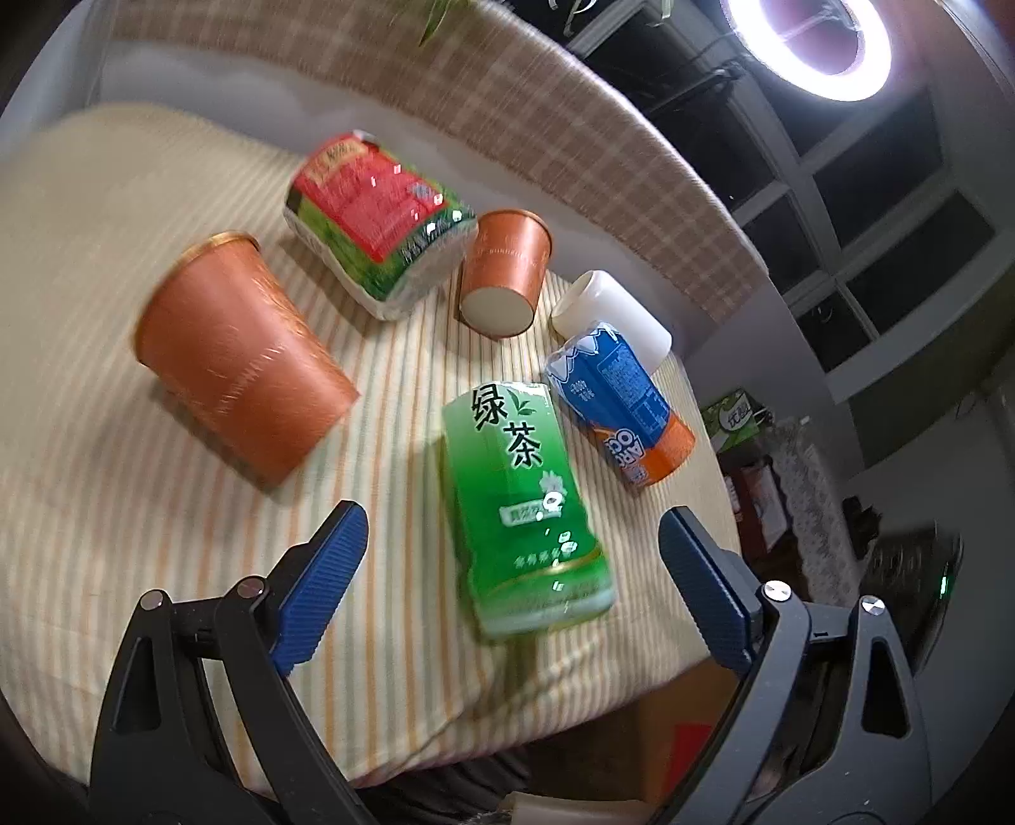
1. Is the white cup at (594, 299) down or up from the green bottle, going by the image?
Up.
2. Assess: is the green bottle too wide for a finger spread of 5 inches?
No.
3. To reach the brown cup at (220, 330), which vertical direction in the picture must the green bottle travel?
Up.
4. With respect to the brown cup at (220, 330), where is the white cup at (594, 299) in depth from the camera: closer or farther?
Farther.
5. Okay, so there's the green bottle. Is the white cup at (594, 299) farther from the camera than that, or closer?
Farther.
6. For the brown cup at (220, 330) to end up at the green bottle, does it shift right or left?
Right.
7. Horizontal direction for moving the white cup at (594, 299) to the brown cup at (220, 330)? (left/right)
Left.
